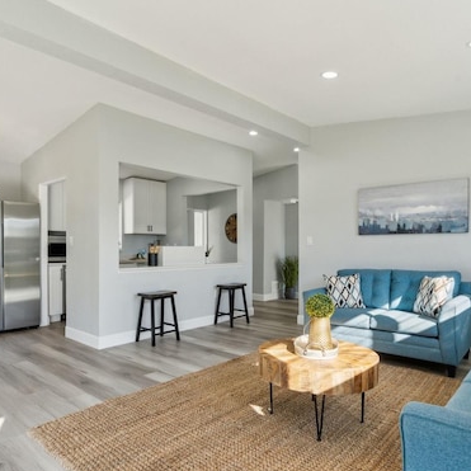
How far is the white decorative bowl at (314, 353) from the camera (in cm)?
238.9
